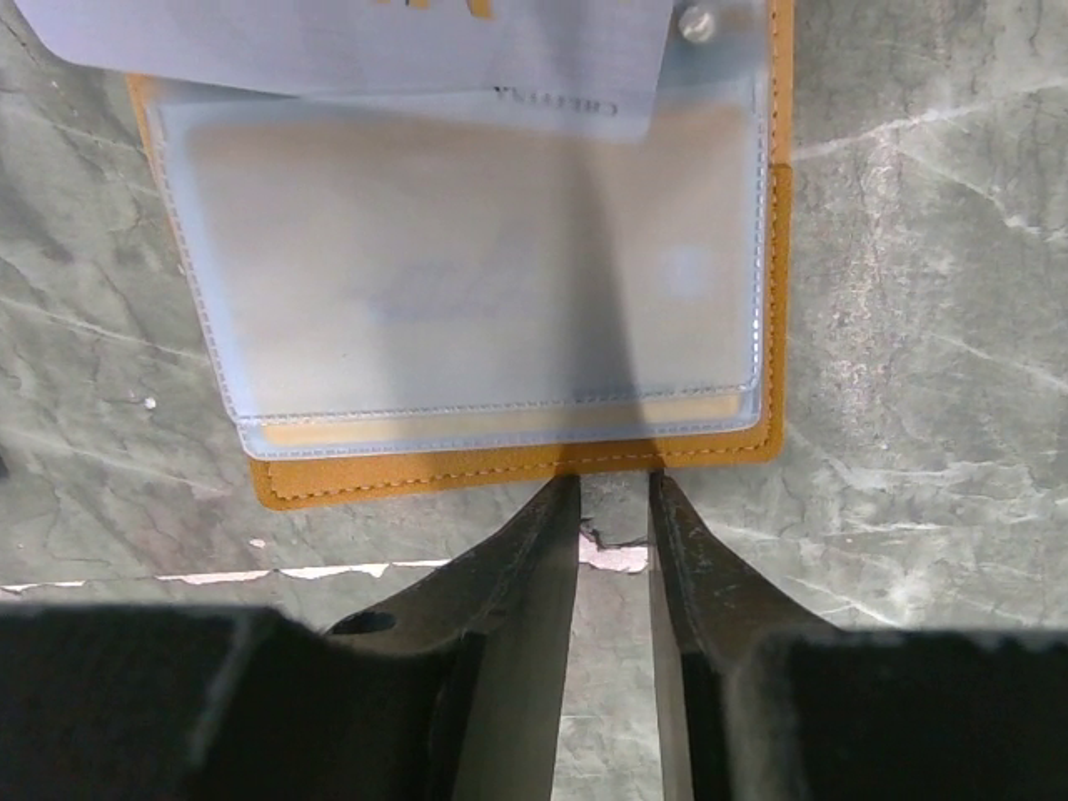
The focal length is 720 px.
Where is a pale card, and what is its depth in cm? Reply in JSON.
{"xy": [354, 40], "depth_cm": 10.1}
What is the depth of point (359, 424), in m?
0.13
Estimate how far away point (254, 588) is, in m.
0.16
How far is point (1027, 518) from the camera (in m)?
0.16
